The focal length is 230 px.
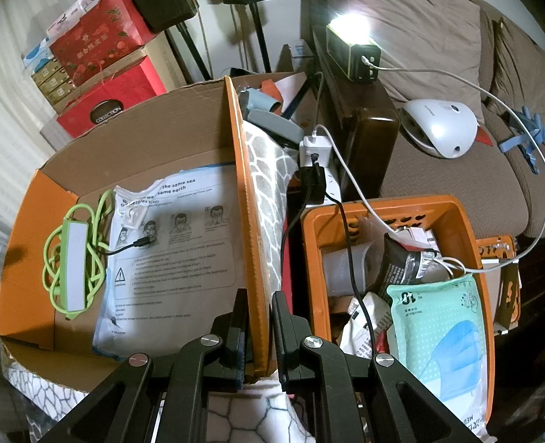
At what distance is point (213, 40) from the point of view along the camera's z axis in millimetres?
733

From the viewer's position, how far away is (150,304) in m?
0.172

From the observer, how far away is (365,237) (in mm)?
280

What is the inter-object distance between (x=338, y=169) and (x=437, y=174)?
0.244 meters

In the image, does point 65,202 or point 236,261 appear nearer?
point 236,261

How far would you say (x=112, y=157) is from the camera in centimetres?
24.0

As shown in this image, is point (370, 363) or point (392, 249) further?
point (392, 249)

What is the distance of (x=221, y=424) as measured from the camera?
128 millimetres

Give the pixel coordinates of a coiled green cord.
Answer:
(99, 238)

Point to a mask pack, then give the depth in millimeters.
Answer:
[439, 333], 175 millimeters

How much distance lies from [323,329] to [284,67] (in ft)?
3.271

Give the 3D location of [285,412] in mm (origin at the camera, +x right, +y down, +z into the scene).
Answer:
(12, 145, 134)

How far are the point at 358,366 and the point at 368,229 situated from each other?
0.231 m

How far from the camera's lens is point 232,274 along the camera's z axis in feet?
0.591

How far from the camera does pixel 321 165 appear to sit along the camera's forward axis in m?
0.427

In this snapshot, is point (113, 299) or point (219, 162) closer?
point (113, 299)

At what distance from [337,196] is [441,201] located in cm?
18.9

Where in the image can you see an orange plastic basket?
(470, 234)

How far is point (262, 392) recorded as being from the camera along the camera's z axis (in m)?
0.141

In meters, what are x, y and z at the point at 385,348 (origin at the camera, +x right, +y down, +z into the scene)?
(0.120, 0.129, 0.197)

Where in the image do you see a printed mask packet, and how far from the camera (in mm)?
(174, 249), 195 mm

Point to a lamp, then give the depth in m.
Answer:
(352, 49), 0.291 m
